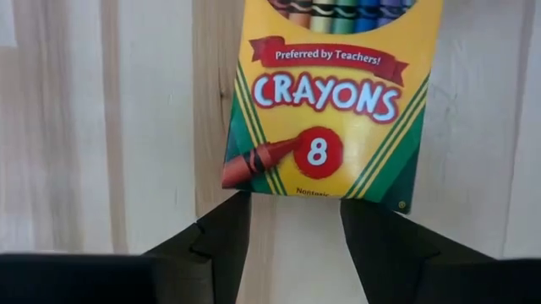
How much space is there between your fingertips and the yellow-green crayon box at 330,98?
1.7 in.
